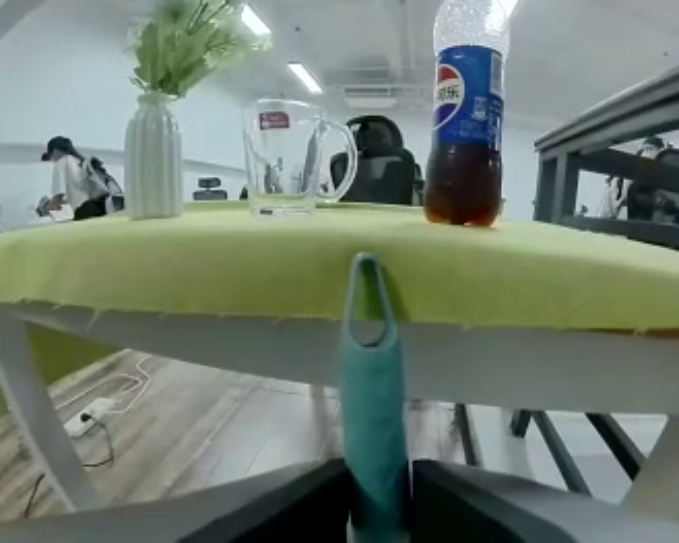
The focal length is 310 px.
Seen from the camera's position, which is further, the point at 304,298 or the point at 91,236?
the point at 91,236

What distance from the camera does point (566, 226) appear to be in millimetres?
653

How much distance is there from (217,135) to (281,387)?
4748 mm

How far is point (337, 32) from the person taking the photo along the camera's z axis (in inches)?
158.40

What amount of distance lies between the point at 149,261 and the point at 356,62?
5902 mm

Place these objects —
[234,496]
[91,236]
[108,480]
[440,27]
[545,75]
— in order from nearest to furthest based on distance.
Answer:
[234,496]
[91,236]
[440,27]
[108,480]
[545,75]

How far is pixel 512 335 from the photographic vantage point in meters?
0.092

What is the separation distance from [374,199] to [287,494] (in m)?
1.304

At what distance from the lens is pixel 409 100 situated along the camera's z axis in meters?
5.378

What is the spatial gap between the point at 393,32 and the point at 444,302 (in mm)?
5102

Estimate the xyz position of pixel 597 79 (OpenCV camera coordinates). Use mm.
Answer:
(3711, -3038, 3412)

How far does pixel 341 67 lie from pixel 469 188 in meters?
5.942

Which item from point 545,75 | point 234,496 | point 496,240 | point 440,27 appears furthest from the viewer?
point 545,75

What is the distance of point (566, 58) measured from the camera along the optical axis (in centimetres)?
327.4

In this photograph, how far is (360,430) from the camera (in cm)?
9.2

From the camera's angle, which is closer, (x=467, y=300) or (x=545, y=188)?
(x=467, y=300)

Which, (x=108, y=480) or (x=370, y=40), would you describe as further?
(x=370, y=40)

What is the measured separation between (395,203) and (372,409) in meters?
1.227

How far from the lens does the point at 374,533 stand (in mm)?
88

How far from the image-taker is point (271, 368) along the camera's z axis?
0.135 meters

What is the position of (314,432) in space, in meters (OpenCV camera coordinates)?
(-0.097, 0.562, 1.009)

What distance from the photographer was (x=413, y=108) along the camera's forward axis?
538.4cm

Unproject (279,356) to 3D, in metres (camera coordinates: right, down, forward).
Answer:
(-0.026, 0.036, 0.129)
